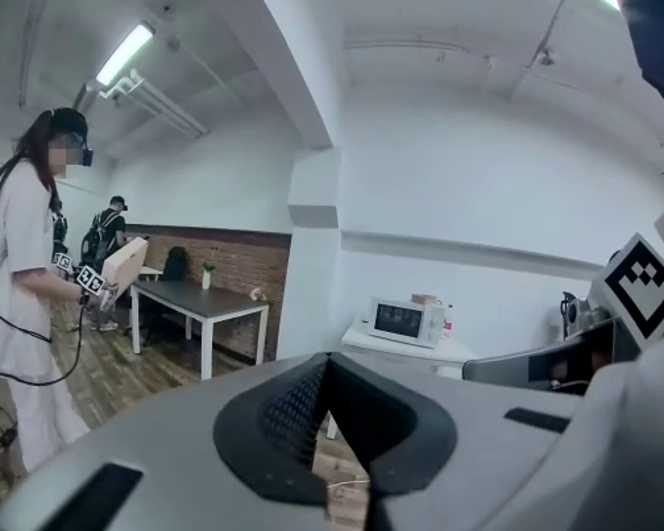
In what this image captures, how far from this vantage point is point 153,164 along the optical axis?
8.496 ft

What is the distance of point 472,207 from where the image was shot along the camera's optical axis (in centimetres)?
134.6

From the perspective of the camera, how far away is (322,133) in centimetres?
132.3

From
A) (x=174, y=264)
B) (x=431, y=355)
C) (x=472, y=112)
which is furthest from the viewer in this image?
(x=174, y=264)

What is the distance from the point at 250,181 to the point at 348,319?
1.734 meters

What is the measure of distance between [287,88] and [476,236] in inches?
64.77

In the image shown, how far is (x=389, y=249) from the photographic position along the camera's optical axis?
5.385 ft

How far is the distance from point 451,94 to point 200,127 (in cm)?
310.4

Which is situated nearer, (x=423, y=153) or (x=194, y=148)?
(x=423, y=153)

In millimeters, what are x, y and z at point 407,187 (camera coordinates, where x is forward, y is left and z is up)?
(1474, -609, 620)

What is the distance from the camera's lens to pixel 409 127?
148.8cm

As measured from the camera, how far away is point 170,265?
2235mm

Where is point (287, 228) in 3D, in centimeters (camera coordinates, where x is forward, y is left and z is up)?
(179.8, 41.0, 34.3)

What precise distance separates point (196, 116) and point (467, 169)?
3.658 m

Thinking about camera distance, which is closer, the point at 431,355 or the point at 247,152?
the point at 431,355

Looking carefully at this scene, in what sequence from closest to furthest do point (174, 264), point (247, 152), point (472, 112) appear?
1. point (472, 112)
2. point (247, 152)
3. point (174, 264)

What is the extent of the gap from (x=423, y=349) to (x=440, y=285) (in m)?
0.674

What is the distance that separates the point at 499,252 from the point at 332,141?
167.3cm

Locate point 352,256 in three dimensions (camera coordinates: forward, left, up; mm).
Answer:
(1717, -178, 80)

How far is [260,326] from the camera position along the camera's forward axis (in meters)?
1.873

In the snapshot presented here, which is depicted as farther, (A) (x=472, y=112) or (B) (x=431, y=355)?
(A) (x=472, y=112)

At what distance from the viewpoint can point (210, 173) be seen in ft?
7.002

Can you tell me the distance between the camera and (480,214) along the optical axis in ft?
4.360
